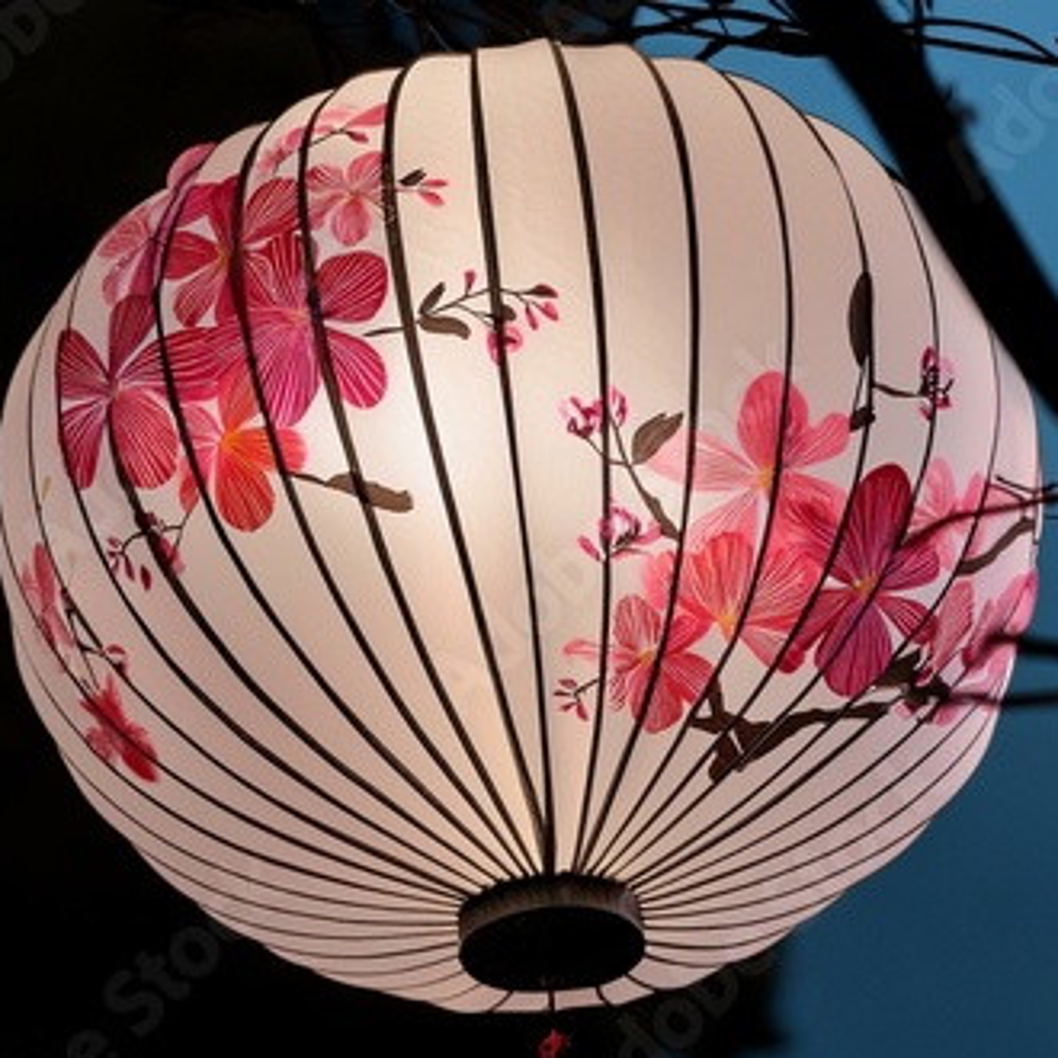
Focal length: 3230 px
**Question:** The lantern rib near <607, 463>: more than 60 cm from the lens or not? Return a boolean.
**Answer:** true

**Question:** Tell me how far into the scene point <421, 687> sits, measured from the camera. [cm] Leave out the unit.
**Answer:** 121.2

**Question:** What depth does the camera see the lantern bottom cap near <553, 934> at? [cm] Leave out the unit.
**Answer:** 129.2

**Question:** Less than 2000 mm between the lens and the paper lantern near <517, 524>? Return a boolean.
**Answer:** true

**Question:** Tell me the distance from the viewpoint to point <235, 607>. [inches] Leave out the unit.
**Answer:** 48.3

